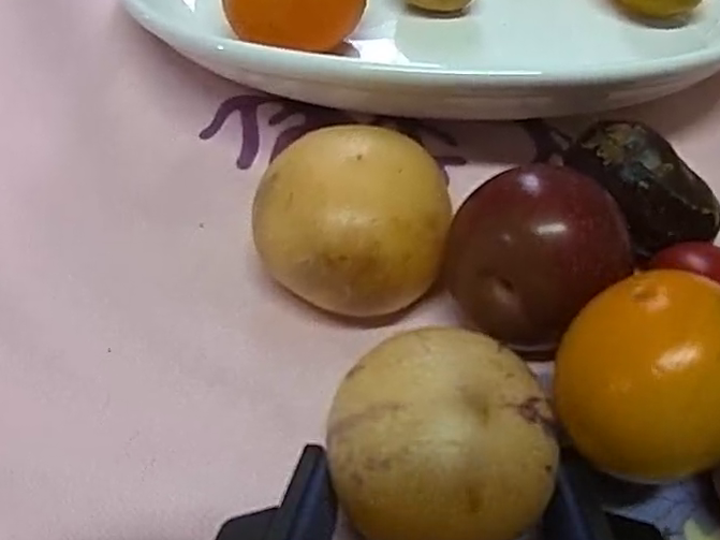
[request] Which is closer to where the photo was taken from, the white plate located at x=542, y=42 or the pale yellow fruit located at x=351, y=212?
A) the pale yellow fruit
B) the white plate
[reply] A
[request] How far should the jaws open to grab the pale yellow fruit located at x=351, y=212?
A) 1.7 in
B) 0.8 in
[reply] A
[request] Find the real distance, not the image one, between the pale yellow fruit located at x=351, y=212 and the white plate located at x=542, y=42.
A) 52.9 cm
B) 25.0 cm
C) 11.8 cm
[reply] C
